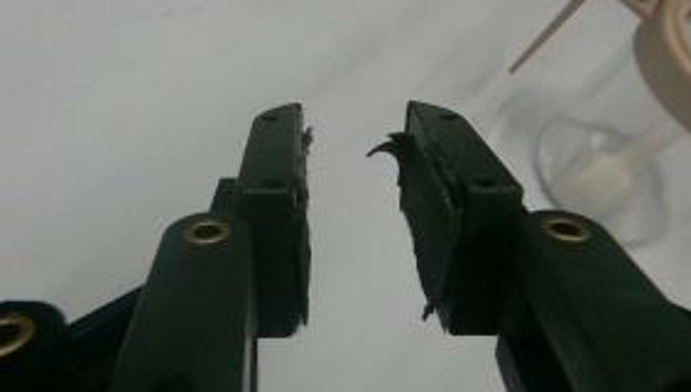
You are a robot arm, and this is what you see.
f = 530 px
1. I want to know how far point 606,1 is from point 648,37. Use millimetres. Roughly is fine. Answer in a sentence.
My estimate is 187 mm.
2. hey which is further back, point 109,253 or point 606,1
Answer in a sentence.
The farther one is point 606,1.
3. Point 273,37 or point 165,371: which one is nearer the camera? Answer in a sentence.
Point 165,371 is closer.
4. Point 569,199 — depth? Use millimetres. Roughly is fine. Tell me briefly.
264 mm or so.
